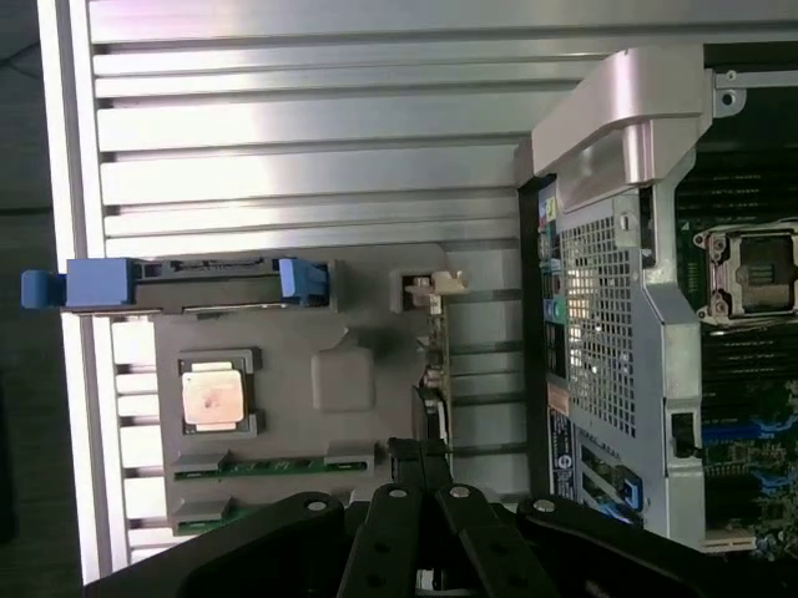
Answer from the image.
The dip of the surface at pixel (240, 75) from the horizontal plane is 0°.
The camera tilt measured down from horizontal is 88°.
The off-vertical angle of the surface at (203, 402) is 89°.
